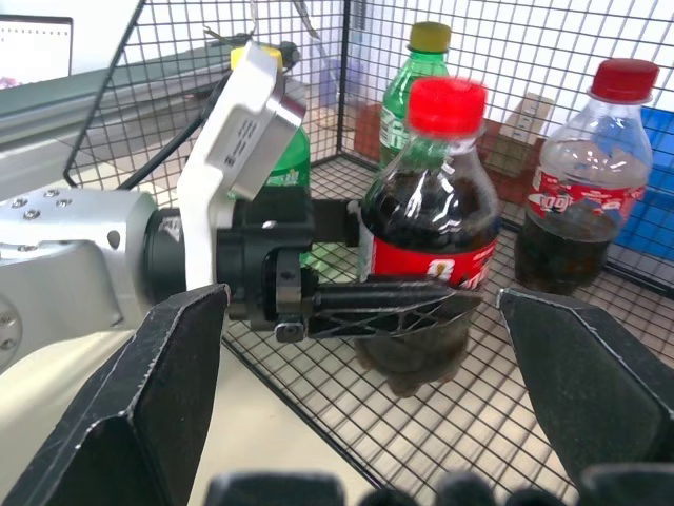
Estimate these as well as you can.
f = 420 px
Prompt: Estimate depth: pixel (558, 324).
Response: 8.0 cm

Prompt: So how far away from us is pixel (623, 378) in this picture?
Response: 6.3 cm

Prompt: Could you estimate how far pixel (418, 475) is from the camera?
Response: 20.3 cm

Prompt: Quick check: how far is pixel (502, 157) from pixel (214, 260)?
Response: 31.2 cm

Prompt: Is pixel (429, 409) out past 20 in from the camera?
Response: no

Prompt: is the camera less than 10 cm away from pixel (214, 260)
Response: no

